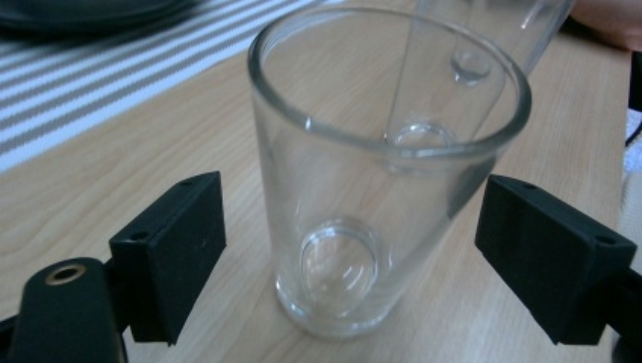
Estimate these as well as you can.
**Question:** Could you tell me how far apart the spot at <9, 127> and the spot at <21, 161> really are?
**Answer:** 0.036 meters

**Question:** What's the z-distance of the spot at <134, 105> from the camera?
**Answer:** 0.231 meters

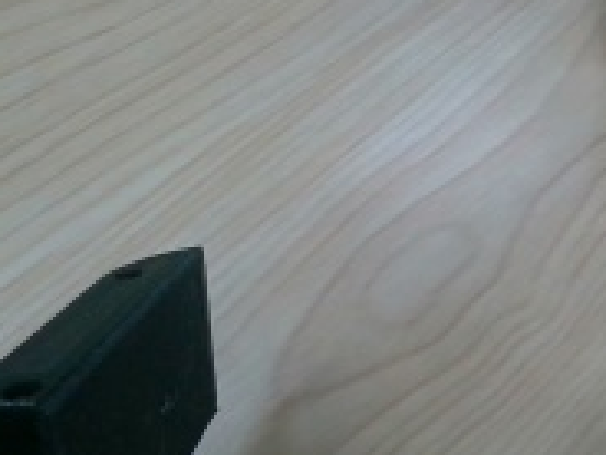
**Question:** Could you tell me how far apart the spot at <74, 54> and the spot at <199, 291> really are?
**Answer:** 0.083 meters

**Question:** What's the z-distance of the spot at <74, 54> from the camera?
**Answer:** 0.159 meters

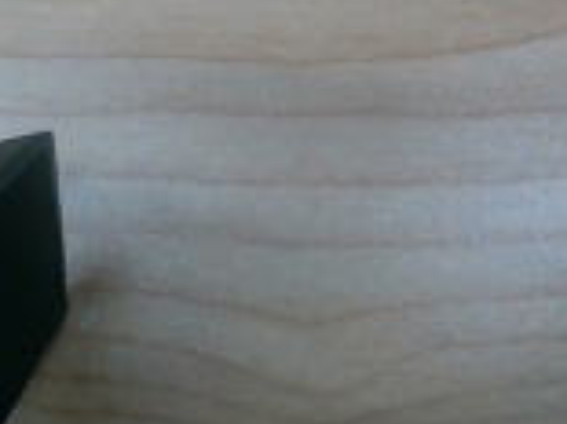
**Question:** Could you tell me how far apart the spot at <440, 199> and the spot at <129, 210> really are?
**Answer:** 0.051 meters

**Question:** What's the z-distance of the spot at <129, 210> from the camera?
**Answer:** 0.132 meters

